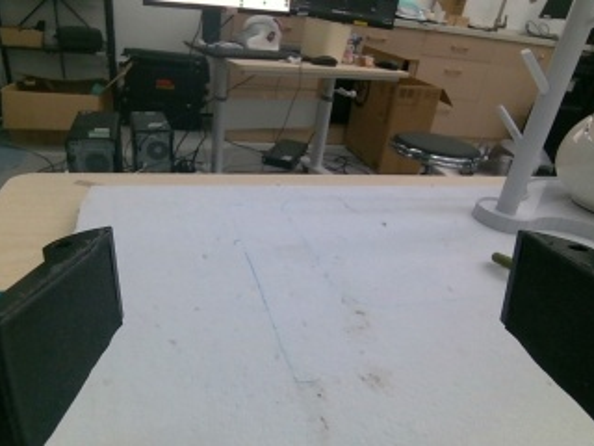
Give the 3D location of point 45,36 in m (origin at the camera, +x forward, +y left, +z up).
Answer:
(2.417, 1.593, 1.184)

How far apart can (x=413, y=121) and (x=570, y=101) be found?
1856mm

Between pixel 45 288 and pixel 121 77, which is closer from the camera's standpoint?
pixel 45 288

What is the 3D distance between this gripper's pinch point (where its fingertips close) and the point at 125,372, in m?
0.14

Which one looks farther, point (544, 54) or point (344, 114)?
point (544, 54)

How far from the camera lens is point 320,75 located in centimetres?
148.0

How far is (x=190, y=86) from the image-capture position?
8.361 ft

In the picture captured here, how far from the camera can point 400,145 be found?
1.43 meters

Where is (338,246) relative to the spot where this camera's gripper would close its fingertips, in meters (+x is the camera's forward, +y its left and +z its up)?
(0.228, -0.031, -0.013)

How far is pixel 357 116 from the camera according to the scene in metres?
2.65

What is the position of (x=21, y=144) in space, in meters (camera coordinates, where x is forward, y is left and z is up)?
(2.163, 1.564, 0.448)

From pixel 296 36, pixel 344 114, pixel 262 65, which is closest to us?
pixel 262 65

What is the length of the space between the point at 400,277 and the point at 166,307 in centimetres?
17.3

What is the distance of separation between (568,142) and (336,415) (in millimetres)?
421

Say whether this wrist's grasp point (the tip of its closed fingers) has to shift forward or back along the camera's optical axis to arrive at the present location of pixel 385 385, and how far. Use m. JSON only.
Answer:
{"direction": "forward", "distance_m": 0.103}

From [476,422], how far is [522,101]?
357.3 cm

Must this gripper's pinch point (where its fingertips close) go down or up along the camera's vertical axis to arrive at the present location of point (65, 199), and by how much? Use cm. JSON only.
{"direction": "up", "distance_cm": 2.9}

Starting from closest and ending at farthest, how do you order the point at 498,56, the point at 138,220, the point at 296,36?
the point at 138,220 → the point at 296,36 → the point at 498,56

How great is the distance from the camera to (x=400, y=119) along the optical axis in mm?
2303

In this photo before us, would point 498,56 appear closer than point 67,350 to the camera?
No

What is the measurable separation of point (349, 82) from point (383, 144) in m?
0.54

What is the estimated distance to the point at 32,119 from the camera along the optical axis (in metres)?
2.02

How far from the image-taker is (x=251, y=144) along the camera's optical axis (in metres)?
2.63

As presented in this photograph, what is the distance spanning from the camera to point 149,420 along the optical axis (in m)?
0.18

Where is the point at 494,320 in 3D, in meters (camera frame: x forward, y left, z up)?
(0.279, -0.133, -0.066)

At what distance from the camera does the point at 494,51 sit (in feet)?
9.59

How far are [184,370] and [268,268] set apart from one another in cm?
10.9
